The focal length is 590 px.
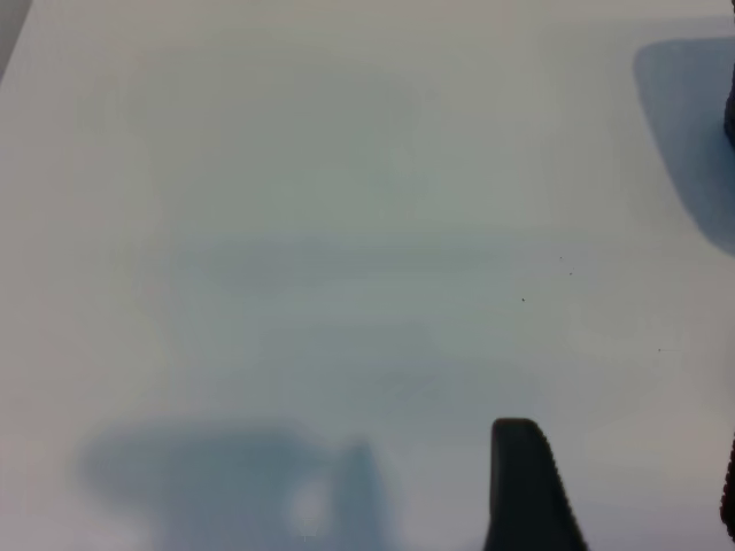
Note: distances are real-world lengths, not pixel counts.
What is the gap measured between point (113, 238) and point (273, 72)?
150 millimetres

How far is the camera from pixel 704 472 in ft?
0.861

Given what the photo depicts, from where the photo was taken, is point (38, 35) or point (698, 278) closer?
point (698, 278)

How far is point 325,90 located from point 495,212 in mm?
139

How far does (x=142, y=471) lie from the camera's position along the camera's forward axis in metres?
0.266

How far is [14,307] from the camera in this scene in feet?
0.985

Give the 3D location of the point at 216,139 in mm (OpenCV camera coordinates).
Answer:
(-96, -73, 360)

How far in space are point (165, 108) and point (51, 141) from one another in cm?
6.9

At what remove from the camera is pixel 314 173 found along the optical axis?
348 millimetres

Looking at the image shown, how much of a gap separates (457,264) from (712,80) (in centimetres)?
22.8

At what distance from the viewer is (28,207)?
1.086 ft

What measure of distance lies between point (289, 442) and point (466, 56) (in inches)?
10.86

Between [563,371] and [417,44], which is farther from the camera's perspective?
[417,44]

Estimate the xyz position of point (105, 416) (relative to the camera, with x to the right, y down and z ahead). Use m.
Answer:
(-0.123, 0.071, 0.273)

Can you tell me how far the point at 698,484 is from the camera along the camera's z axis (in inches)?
10.22

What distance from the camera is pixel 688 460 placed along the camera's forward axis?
265 mm

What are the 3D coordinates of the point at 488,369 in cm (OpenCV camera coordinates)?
(5.5, 5.2, 28.6)

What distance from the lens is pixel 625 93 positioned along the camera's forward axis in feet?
1.266

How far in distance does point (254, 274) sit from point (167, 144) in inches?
4.25

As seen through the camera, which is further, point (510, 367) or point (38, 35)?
point (38, 35)

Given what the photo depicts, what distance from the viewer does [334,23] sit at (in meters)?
0.417
